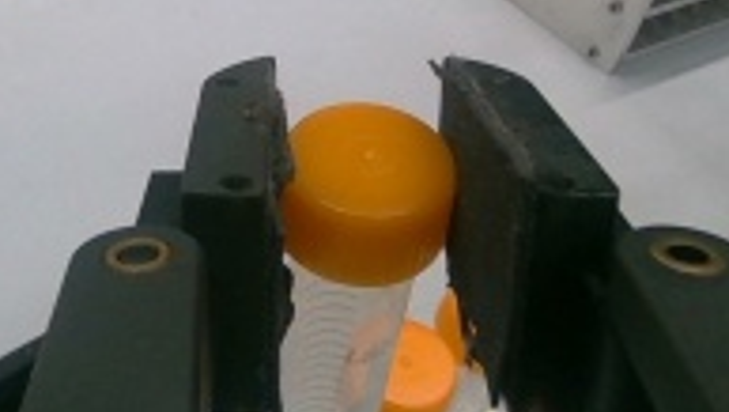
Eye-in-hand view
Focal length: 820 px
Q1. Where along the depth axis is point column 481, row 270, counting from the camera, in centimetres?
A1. Close to 9.2 centimetres.

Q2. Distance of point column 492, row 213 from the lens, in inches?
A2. It's roughly 3.5 inches from the lens.

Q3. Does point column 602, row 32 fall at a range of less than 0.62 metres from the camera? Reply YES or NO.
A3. YES

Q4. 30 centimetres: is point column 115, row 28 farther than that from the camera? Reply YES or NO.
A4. YES

